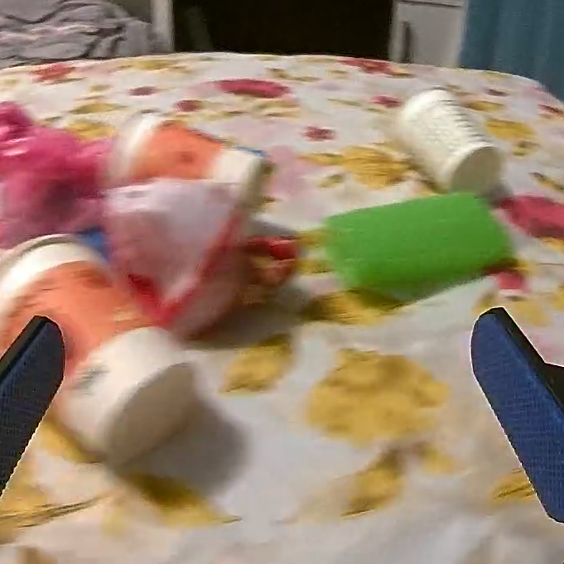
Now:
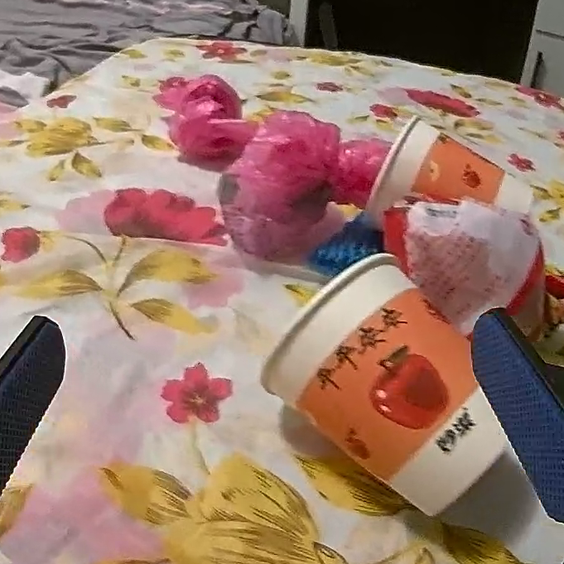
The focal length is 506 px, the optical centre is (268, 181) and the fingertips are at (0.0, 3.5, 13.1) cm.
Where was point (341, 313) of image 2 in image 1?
[10, 286]
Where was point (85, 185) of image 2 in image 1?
out of view
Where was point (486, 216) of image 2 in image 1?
[174, 191]
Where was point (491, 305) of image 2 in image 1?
[183, 270]
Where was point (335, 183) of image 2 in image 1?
[73, 181]
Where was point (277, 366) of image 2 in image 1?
out of view
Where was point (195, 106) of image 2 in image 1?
out of view
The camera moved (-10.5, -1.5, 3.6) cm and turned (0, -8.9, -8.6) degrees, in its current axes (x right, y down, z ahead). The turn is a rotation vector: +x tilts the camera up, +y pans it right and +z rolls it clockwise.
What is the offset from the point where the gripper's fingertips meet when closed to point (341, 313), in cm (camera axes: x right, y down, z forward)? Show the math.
Same point in image 1: (10, 286)
Lens distortion: too large to triangulate
Estimated depth ~ 15.9 cm
Right of the camera ~ 2.4 cm
Down from the camera ~ 4.3 cm
Offset = (right, down, depth) - fingertips = (2.4, 4.3, 15.9) - (0.0, 3.5, 13.1) = (2.4, 0.8, 2.8) cm
Between the fingers? no
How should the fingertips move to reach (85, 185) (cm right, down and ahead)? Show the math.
Same point in image 1: out of view, so can't triangulate
Estimated depth ~ 33.0 cm
Right of the camera ~ -12.5 cm
Down from the camera ~ 0.3 cm
Offset = (right, down, depth) - fingertips = (-12.5, 0.3, 33.0) - (0.0, 3.5, 13.1) = (-12.5, -3.2, 19.9) cm
Between the fingers? no
